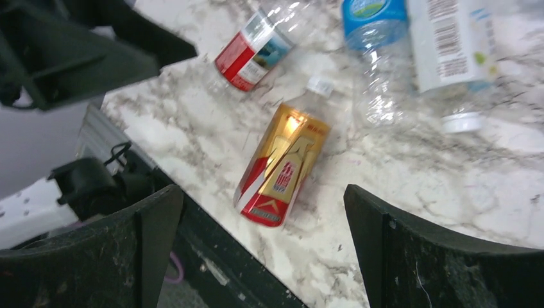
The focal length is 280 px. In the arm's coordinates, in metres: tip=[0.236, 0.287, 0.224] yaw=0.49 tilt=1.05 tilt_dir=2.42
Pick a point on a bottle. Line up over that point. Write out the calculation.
Bottle: at (293, 139)
Spot straight below the gripper: (358, 181)
Gap right in the image ≈ -0.053 m
Gap up in the image ≈ 0.047 m
Image right, in the arm's axes = (cos(yaw), sin(yaw)) = (cos(0.49), sin(0.49)) = (0.882, 0.471)
Image up, in the arm's axes = (-sin(yaw), cos(yaw)) = (-0.471, 0.882)
Move = gap right × image right + gap up × image up = -0.053 × (0.882, 0.471) + 0.047 × (-0.471, 0.882) = (-0.069, 0.016) m
Target = tip + move = (0.236, 0.287) + (-0.069, 0.016) = (0.167, 0.303) m
Distance to move = √((-0.069)² + 0.016²) = 0.071 m
Lined up before the move (within 0.02 m)? 0.071 ≥ 0.02, so no
